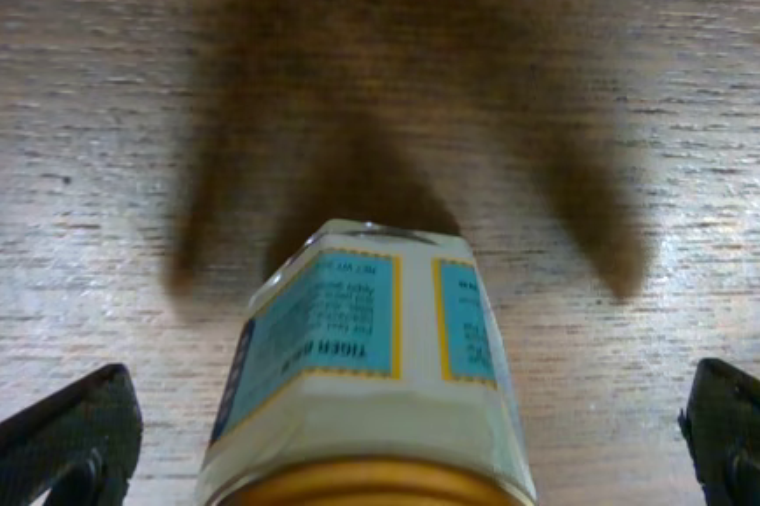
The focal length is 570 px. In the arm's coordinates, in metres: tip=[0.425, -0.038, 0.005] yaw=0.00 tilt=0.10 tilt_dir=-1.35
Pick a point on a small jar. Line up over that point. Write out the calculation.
Small jar: pixel (368, 380)
Where the gripper would land: (411, 331)
Offset right in the picture ≈ -0.005 m
Offset up in the picture ≈ 0.027 m (as if seen from straight overhead; perspective puts the point's pixel below the landing spot)
Picture right, in the arm's axes = (cos(yaw), sin(yaw)) = (cos(0.00), sin(0.00)) = (1.000, 0.000)
Picture up, in the arm's axes = (-sin(yaw), cos(yaw)) = (0.000, 1.000)
Move = offset right * picture right + offset up * picture up = -0.005 * (1.000, 0.000) + 0.027 * (0.000, 1.000) = (-0.005, 0.027) m
Goal = tip + move = (0.425, -0.038) + (-0.005, 0.027) = (0.420, -0.011) m
Distance to move = sqrt((-0.005)^2 + 0.027^2) = 0.027 m
Lined up to begin with (within 0.02 m)? 0.027 >= 0.02, so no
